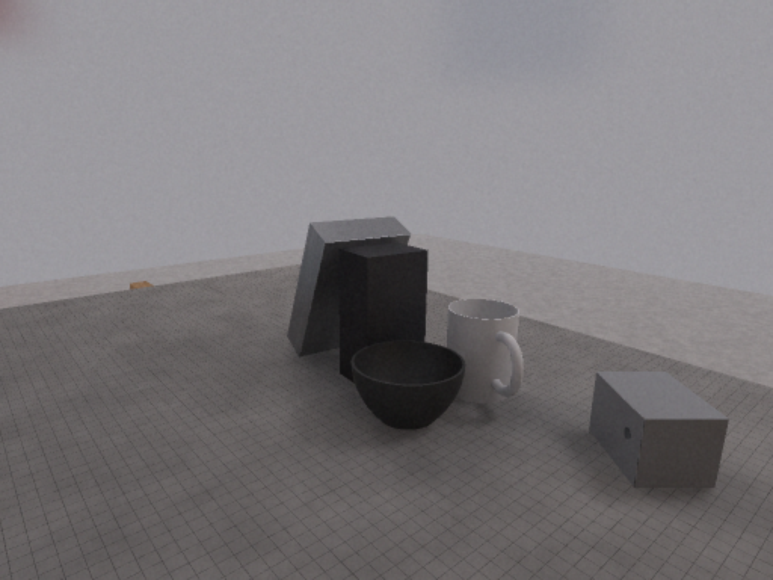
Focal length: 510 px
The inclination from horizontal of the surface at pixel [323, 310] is 65 degrees.
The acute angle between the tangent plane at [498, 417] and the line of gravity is 90 degrees.
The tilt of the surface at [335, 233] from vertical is 64 degrees.
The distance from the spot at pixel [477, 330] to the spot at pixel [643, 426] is 164 mm.
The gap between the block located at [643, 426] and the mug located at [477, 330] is 61 mm.
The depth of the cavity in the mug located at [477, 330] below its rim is 82 mm.
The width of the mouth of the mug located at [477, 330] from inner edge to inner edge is 68 mm.
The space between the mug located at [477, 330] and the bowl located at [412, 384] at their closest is 9 mm.
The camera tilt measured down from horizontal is 15 degrees.
